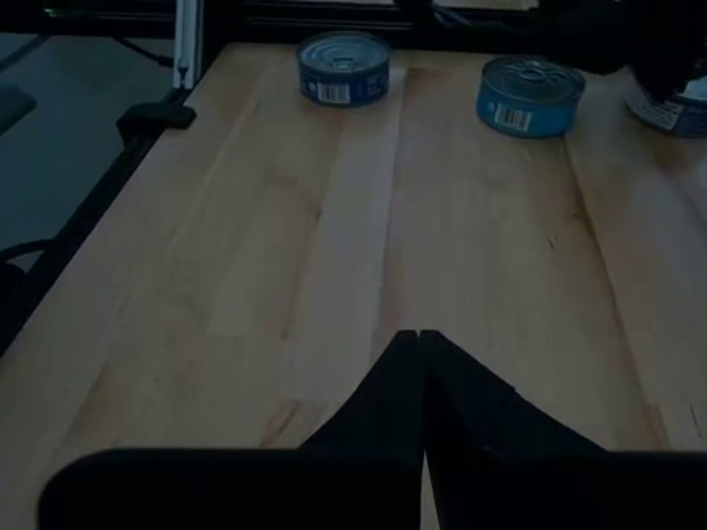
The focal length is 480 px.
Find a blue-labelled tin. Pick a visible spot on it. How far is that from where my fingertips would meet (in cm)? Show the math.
Where the fingertips would meet: at (419, 348), depth ≈ 10.9 cm
Blue-labelled tin: at (532, 89), depth ≈ 38.6 cm
Forward = object depth - fingertip depth = 38.6 - 10.9 = 27.7 cm
Right of the fingertips ≈ 11.8 cm
Down from the fingertips ≈ -16.3 cm
Distance = sqrt(forward^2 + right^2 + down^2) = sqrt(27.7^2 + 11.8^2 + (-16.3)^2) = 34.2 cm
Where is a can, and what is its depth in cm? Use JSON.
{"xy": [691, 115], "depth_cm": 39.0}
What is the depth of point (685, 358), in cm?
25.2
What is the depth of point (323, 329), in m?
0.264
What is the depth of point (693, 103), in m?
0.384
